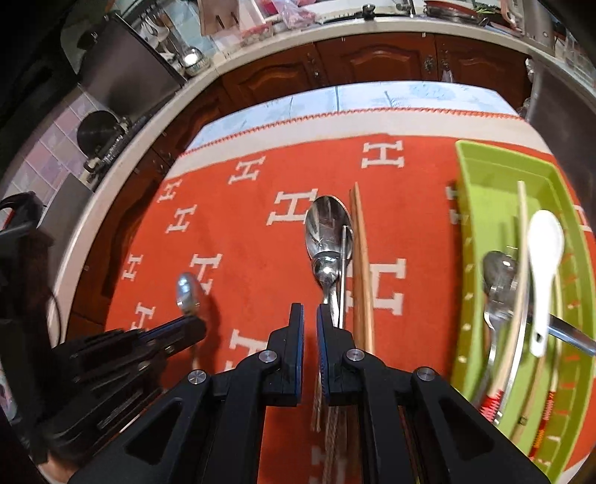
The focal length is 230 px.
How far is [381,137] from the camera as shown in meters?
0.239

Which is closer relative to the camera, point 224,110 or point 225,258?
point 225,258

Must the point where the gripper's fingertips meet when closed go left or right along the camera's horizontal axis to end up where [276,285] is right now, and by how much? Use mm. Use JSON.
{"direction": "left", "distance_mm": 28}

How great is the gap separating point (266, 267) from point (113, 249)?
0.396m

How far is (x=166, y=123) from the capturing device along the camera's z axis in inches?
16.70

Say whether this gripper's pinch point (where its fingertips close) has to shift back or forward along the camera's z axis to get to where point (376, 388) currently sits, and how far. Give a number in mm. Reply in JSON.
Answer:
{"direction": "back", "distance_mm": 67}

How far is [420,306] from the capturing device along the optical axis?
0.148 meters

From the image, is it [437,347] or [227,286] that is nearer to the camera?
[437,347]

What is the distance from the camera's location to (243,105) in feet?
2.269

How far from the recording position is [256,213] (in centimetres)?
24.0

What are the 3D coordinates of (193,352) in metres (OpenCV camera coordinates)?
(-0.110, 0.092, 0.186)

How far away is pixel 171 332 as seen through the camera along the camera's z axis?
134mm

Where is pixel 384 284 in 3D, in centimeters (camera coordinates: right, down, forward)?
(5.7, 2.2, 16.4)

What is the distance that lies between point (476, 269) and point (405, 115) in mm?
248

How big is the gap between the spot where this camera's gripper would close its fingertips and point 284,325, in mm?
52

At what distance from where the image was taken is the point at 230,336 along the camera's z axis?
0.183m

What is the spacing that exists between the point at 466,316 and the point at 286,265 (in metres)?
0.148

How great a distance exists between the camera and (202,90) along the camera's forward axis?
52.3cm

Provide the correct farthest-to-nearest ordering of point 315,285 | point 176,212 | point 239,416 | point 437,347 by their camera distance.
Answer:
point 176,212
point 315,285
point 437,347
point 239,416

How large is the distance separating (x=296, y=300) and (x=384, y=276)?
71 millimetres

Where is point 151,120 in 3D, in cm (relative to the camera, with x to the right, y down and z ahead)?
(-41.3, -35.7, 41.6)

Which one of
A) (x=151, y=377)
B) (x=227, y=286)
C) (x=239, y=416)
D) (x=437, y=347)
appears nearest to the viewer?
(x=239, y=416)

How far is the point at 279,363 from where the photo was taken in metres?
0.077

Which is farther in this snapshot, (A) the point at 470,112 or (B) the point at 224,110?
(B) the point at 224,110

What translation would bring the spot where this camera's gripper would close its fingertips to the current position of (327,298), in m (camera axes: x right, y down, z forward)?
(0.013, -0.005, 0.039)

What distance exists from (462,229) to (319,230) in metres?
0.123
